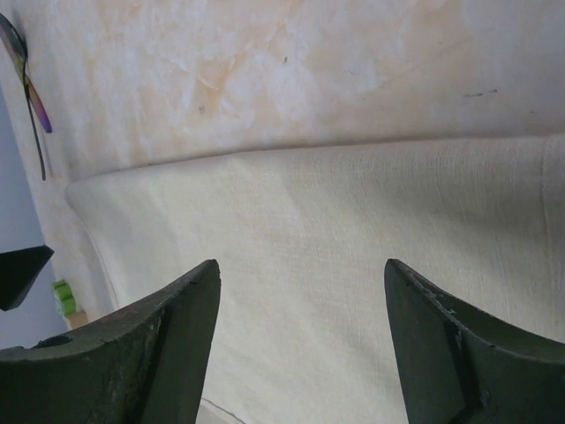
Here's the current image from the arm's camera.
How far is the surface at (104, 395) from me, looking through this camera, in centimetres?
6.7 centimetres
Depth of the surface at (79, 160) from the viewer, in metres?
0.474 metres
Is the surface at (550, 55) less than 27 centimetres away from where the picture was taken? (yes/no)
Yes
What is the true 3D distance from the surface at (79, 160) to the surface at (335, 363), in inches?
15.6 inches
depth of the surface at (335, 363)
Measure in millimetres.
234 millimetres
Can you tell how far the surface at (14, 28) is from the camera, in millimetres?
494 millimetres
